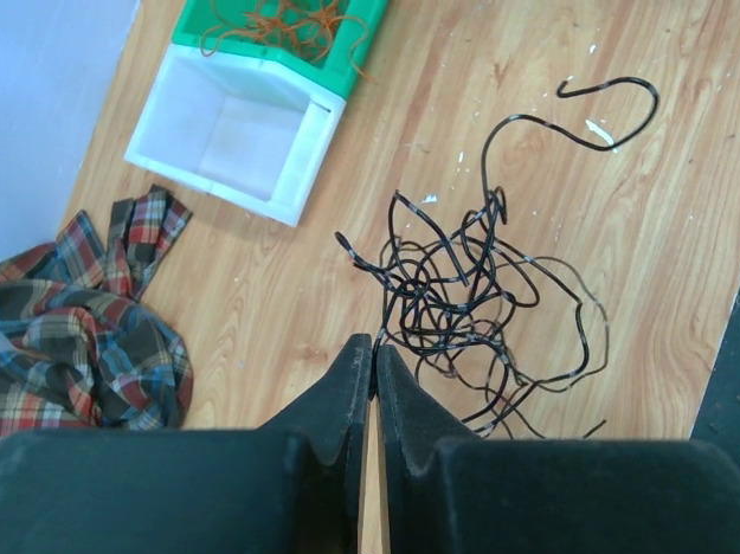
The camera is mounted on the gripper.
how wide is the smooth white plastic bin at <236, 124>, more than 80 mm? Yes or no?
Yes
